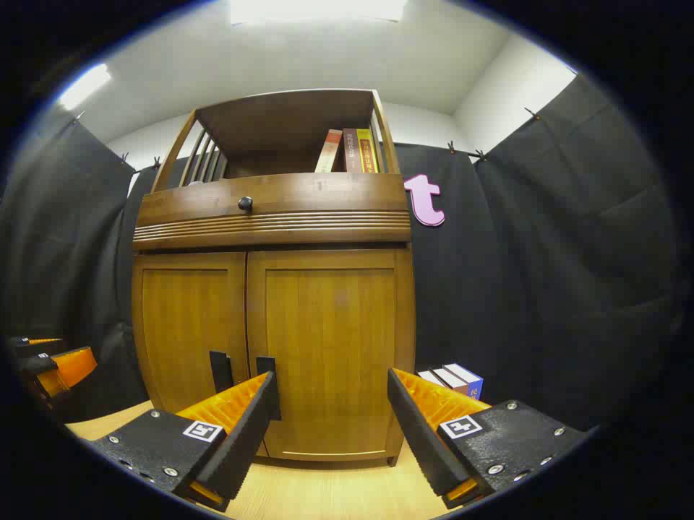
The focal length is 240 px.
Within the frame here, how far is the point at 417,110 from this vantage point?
1770mm

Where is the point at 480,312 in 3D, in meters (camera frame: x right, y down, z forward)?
(0.608, 0.260, 0.897)

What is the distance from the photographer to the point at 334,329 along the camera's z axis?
0.364 metres

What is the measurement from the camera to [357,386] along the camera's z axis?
1.128 ft

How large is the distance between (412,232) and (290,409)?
87.1 cm

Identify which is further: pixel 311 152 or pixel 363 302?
pixel 311 152

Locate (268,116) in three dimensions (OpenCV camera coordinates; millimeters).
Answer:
(-255, -568, 621)

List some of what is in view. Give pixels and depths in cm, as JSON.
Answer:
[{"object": "small dark knob", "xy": [244, 204], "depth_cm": 36.9}]

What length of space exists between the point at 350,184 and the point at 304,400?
1.507ft

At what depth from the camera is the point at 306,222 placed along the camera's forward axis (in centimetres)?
39.0

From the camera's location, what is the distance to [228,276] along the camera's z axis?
36.9 centimetres

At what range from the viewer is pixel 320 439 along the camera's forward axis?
0.314 m

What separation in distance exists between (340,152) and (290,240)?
0.424 metres

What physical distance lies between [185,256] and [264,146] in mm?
681

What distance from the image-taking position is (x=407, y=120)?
67.69 inches

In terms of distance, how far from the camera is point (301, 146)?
0.819 metres
